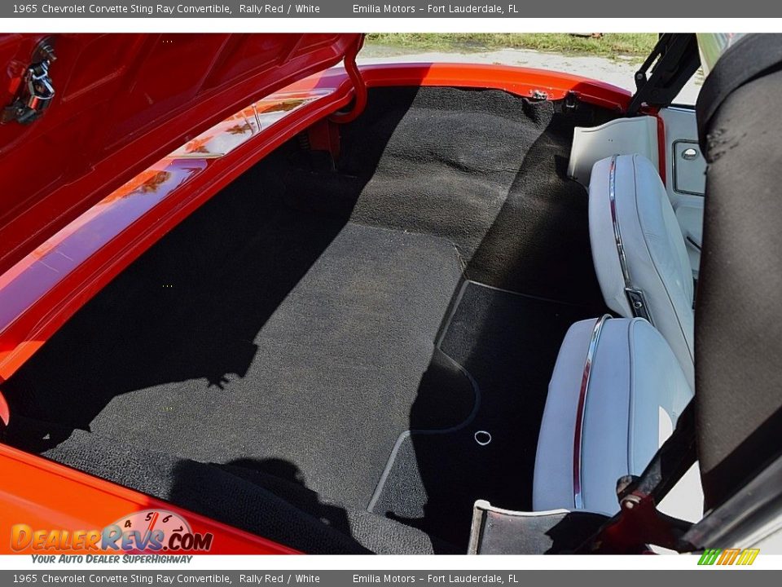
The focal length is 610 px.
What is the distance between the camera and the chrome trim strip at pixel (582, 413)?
about 1.30 metres
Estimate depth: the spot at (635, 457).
about 1.15 metres
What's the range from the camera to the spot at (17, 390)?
about 1.32 metres
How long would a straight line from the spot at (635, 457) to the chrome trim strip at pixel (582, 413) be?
about 0.17 metres
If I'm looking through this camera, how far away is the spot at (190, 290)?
about 1.91 metres
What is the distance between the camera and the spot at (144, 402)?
about 1.66 metres
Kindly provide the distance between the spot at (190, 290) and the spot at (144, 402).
about 0.40 metres
